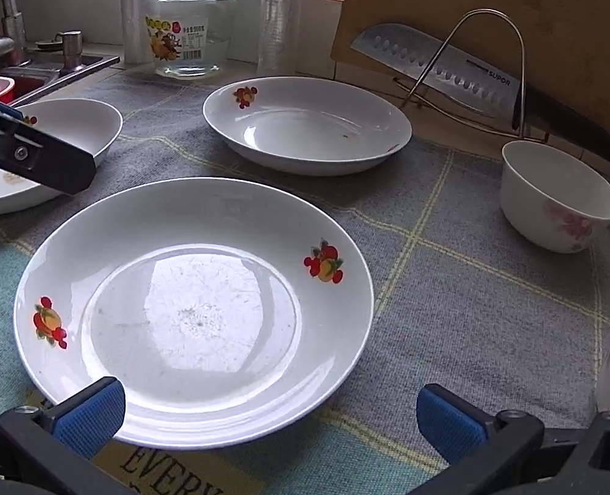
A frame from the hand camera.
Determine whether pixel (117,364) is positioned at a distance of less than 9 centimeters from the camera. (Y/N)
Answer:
N
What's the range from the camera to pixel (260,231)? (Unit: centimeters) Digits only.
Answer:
27.6
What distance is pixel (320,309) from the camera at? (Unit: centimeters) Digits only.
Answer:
23.5
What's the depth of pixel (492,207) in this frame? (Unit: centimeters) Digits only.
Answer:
36.0
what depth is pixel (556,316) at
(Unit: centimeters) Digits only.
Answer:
26.7
